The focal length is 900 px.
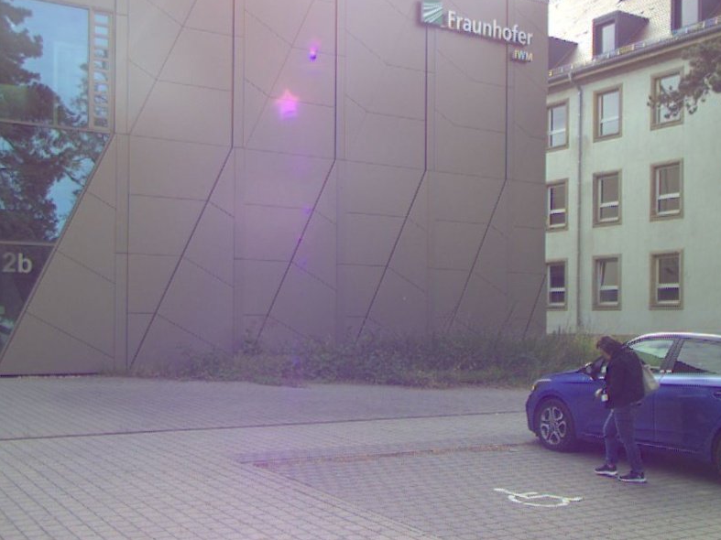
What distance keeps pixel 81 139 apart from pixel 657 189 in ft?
80.5

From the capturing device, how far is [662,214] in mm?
36652

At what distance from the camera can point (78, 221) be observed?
1833 cm

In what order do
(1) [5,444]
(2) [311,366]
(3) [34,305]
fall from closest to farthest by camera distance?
(1) [5,444]
(3) [34,305]
(2) [311,366]

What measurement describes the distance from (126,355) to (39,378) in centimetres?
286

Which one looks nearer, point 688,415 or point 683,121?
point 688,415

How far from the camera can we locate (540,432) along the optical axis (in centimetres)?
1120

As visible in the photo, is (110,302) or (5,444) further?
(110,302)

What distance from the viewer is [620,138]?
1518 inches

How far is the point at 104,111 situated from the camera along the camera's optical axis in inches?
738

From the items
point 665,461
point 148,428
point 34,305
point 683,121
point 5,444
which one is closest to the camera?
point 5,444

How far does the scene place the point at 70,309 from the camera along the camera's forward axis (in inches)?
713

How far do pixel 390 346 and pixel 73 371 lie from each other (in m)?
6.54

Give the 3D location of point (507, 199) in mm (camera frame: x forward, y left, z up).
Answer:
(25016, -3974, 1845)

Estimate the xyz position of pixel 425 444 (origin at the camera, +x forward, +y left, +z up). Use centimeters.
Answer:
(1048, -74, -196)

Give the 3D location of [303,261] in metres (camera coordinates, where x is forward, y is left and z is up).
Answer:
(21.33, 1.36, 0.18)

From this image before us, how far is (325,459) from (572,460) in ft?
8.53

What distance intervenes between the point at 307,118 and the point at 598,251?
2136 centimetres

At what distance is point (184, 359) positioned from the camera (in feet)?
60.5

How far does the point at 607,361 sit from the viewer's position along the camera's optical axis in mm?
9192

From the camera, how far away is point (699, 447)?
9.21 meters

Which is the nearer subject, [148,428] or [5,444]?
[5,444]

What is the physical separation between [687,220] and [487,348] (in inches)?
730
